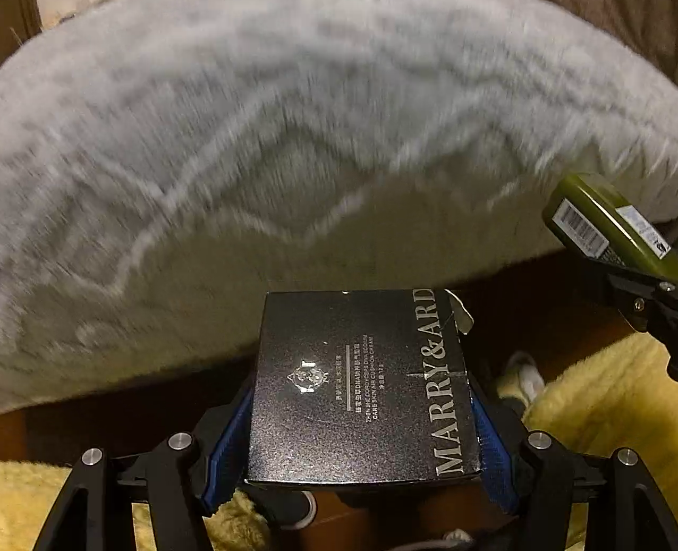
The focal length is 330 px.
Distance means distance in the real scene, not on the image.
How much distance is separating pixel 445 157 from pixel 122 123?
14.5cm

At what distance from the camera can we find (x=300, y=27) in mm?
120

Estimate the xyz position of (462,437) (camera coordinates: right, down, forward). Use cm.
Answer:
(3.5, 4.7, 8.2)

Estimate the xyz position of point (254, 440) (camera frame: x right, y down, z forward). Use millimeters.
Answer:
(-26, 48, 86)

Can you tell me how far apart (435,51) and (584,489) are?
179mm

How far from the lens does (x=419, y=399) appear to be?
0.302 ft

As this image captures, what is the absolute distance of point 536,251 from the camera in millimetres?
251

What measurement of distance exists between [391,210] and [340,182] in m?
0.031

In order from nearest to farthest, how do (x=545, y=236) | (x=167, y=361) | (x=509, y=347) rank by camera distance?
(x=167, y=361) < (x=545, y=236) < (x=509, y=347)

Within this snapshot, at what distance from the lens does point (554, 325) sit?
1.791ft

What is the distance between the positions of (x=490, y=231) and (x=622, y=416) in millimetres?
256

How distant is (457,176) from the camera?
151 mm

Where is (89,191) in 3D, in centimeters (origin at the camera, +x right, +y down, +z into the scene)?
(-10.6, -3.7, 10.5)

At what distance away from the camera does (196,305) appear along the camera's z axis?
0.159 m

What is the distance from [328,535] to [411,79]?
549mm

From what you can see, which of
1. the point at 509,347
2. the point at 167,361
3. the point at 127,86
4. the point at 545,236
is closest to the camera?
the point at 127,86

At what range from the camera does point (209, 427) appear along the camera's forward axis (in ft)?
0.264

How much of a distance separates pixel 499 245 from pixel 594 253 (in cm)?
10.9

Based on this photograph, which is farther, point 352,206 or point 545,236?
point 545,236

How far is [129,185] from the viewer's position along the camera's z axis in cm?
11.0

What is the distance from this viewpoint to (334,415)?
0.297ft

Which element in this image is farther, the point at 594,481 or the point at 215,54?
the point at 215,54

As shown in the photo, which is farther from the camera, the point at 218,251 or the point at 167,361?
the point at 167,361
